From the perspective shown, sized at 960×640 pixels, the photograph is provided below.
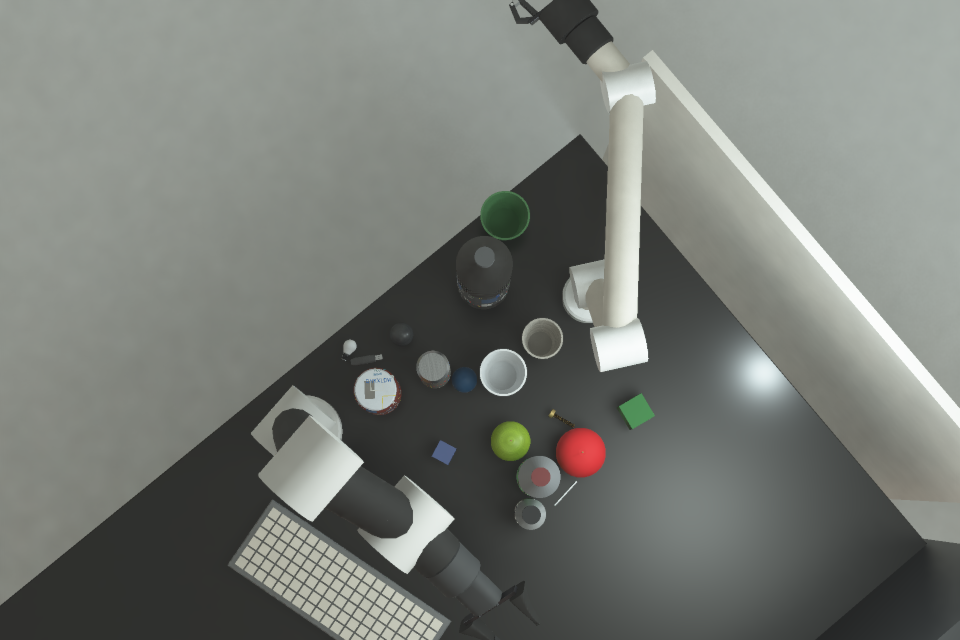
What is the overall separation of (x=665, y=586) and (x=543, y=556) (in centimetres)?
20.8

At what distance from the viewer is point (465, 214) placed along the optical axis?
10.774ft

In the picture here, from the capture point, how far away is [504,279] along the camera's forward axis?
2287 millimetres

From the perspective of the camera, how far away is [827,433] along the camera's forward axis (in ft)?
8.216

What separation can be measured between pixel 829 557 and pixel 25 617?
1.335m

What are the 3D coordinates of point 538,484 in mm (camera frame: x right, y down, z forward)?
(91, 256, 2326)

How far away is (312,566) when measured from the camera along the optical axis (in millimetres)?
2462

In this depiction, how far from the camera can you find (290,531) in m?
2.470

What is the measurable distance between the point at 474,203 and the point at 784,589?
119.0 cm

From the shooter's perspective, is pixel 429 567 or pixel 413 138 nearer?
pixel 429 567

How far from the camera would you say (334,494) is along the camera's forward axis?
1869mm

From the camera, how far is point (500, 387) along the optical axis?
98.68 inches

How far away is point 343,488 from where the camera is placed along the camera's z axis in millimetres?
1880

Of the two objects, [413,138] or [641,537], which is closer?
[641,537]

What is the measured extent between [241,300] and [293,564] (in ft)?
3.086

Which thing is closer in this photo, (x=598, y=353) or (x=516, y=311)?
(x=598, y=353)

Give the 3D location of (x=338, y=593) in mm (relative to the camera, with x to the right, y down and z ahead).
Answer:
(-233, 450, 2460)
